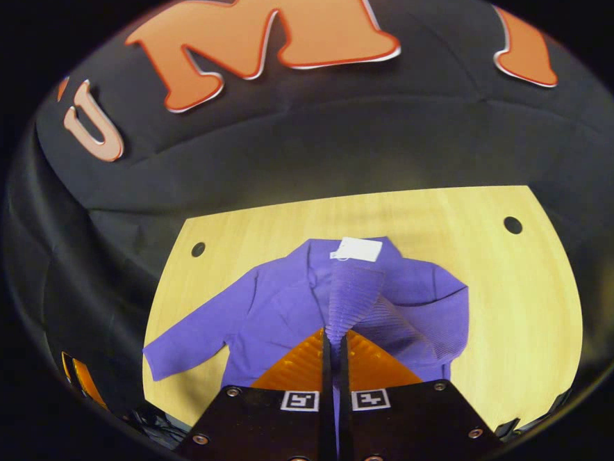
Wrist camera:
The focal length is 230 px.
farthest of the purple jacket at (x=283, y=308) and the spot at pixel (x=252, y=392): The purple jacket at (x=283, y=308)
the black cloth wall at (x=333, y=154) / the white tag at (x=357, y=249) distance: 224mm
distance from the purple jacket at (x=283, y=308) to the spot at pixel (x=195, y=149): 400mm
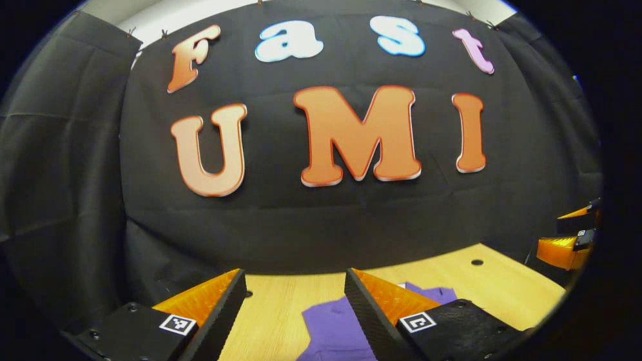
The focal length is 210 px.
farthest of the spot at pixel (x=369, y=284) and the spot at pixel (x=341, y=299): The spot at pixel (x=341, y=299)
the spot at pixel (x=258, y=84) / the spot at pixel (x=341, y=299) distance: 807mm
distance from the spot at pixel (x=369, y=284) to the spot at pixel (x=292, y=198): 526mm
